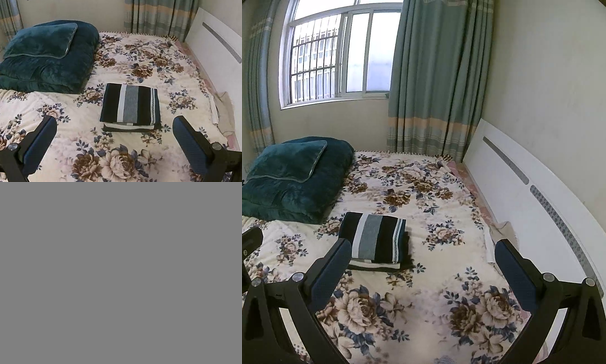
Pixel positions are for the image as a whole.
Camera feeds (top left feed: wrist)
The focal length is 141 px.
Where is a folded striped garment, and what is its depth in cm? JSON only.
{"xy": [130, 105], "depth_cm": 64.4}
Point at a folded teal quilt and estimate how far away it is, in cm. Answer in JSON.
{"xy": [49, 59], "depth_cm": 89.6}
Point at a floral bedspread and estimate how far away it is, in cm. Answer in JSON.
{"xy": [136, 160], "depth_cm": 55.6}
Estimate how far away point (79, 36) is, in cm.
105.0
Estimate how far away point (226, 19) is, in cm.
82.7
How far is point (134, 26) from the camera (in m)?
1.535
